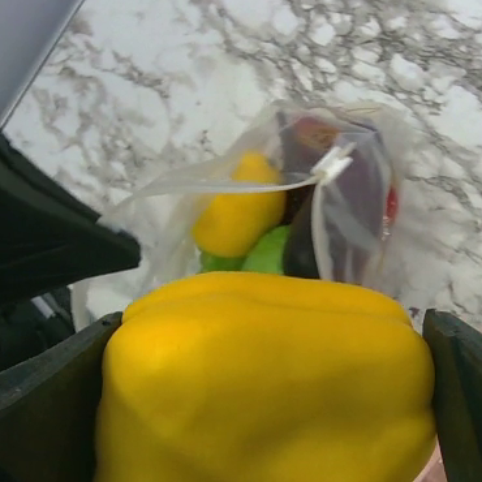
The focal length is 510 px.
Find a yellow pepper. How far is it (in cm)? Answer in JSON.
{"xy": [263, 416], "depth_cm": 10.5}
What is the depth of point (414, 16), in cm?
44.2
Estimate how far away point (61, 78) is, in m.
0.587
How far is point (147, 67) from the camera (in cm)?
54.2
